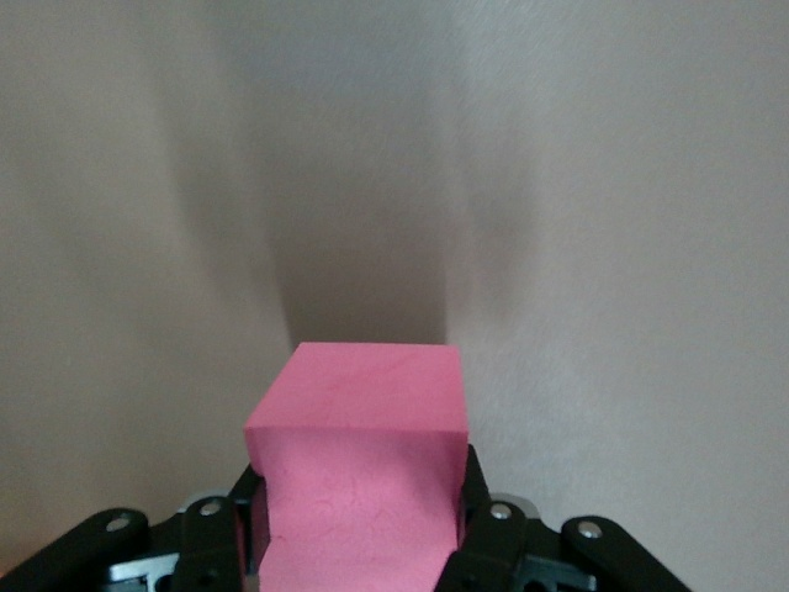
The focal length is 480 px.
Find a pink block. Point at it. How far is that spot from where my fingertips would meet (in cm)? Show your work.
Where the fingertips would meet: at (368, 482), depth ≈ 16.4 cm
Pink block: at (358, 432), depth ≈ 12.4 cm
Forward = object depth − fingertip depth = 12.4 − 16.4 = -4.0 cm
Right of the fingertips ≈ 0.0 cm
Down from the fingertips ≈ -2.8 cm
Straight-line distance = √(forward² + right² + down²) = √((-4.0)² + 0.0² + (-2.8)²) = 4.9 cm
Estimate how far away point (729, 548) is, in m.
0.209
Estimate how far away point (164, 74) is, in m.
0.196
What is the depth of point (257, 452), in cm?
12.8
